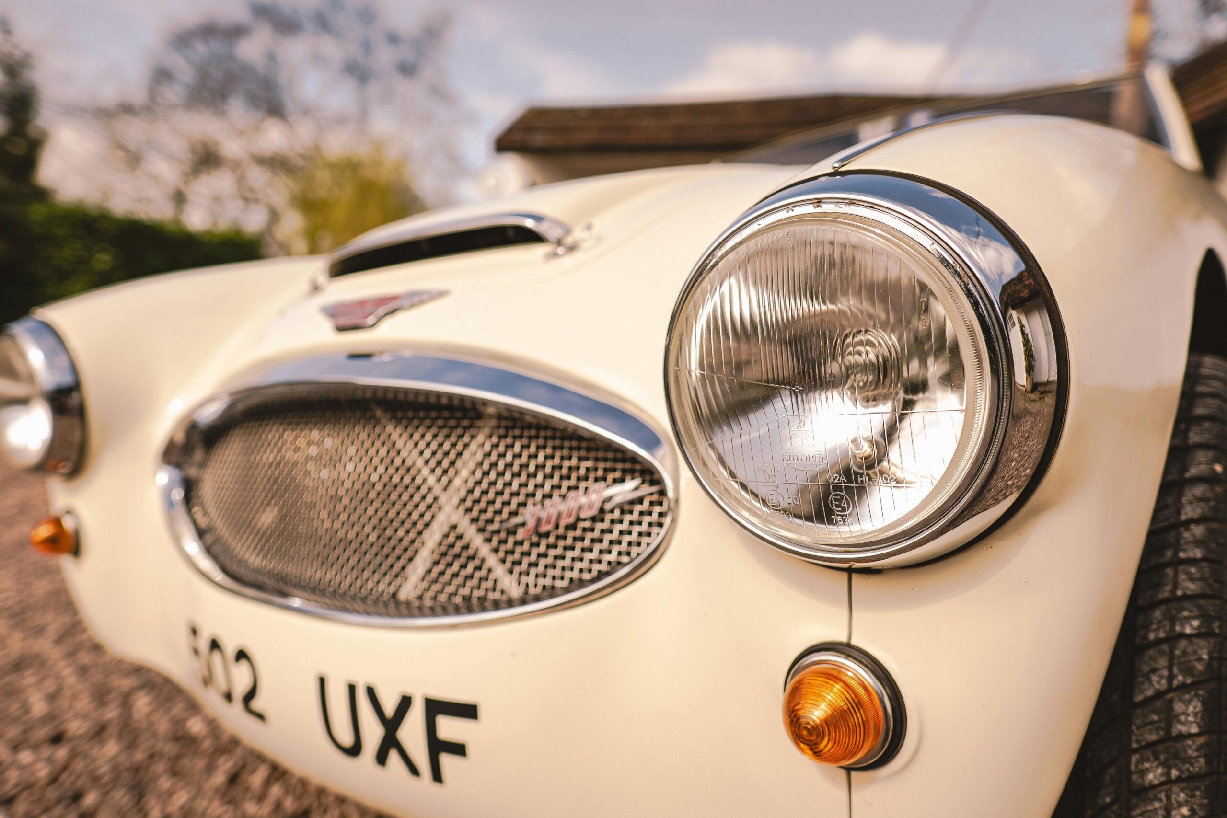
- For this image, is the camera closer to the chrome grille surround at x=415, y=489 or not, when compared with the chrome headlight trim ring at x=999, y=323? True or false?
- false
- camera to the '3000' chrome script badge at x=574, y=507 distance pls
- about 63.1 centimetres
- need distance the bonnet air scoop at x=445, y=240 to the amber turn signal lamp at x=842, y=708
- about 56.0 centimetres
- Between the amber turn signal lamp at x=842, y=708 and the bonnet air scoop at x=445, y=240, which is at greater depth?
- the bonnet air scoop
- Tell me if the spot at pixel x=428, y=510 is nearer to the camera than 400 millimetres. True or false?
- false
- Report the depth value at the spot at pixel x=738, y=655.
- about 53.1 centimetres
